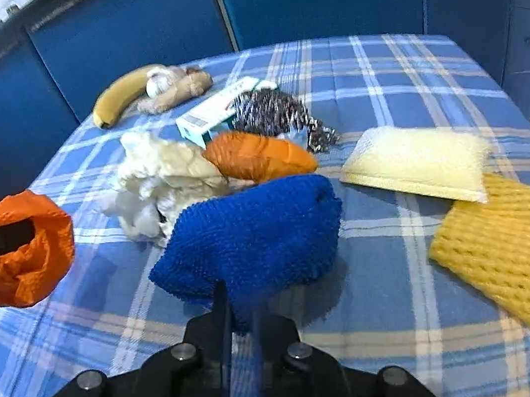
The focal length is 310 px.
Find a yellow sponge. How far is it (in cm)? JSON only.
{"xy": [484, 244], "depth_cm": 11.3}
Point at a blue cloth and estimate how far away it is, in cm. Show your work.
Position in the image: (263, 239)
Edge pixels: (215, 199), (284, 288)
Span in pixels = √((284 − 215)² + (288 − 199)²) = 113 px
Real span ≈ 4.5 cm
Distance = focal length × real span / span in pixels = 310 × 4.5 / 113 = 12.3 cm
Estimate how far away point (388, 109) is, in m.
0.225
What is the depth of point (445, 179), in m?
0.136
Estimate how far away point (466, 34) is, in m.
0.548
